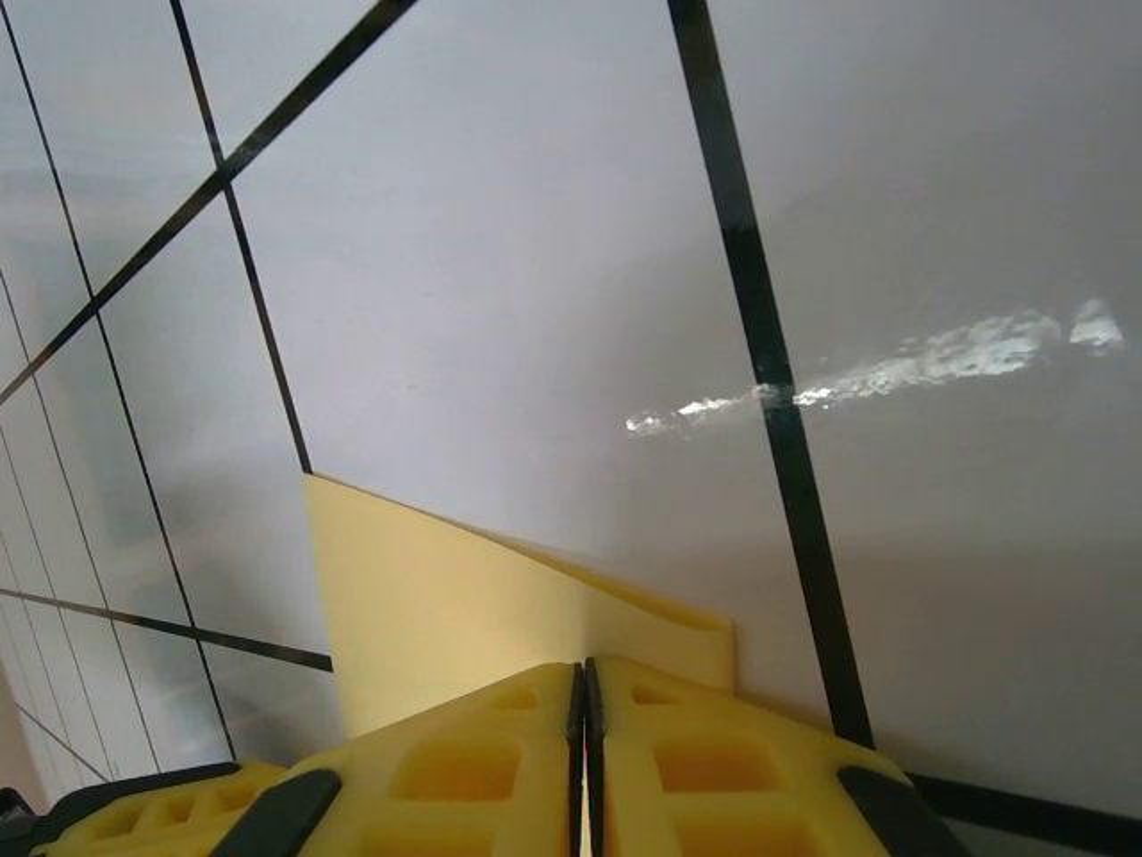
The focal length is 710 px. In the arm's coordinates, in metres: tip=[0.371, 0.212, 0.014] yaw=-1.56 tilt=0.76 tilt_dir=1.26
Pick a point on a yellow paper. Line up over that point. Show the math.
Yellow paper: at (441, 611)
Where the gripper would land: (602, 685)
Gap right in the picture ≈ -0.035 m
Gap up in the picture ≈ 0.000 m
Picture right, in the arm's axes = (cos(yaw), sin(yaw)) = (cos(-1.56), sin(-1.56)) = (0.011, -1.000)
Picture up, in the arm's axes = (-sin(yaw), cos(yaw)) = (1.000, 0.011)
Move = gap right * picture right + gap up * picture up = -0.035 * (0.011, -1.000) + 0.000 * (1.000, 0.011) = (0.000, 0.035) m
Goal = tip + move = (0.371, 0.212) + (0.000, 0.035) = (0.371, 0.247) m
Length of the move = sqrt(0.000^2 + 0.035^2) = 0.035 m
Already lined up (within 0.02 m)? 0.035 >= 0.02, so no
